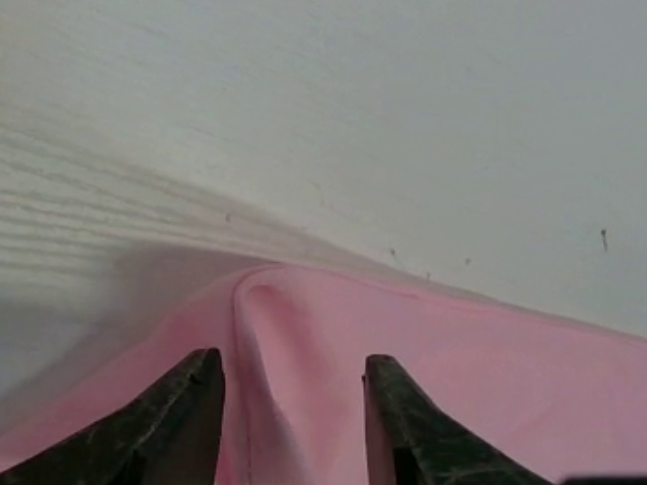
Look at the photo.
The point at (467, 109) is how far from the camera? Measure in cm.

25.3 centimeters

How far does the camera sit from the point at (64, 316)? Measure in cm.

17.1 centimeters

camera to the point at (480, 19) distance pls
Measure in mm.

254 millimeters

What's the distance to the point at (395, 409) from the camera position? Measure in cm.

10.6 centimeters

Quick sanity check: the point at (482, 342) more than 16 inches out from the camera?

No

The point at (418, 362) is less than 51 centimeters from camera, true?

Yes

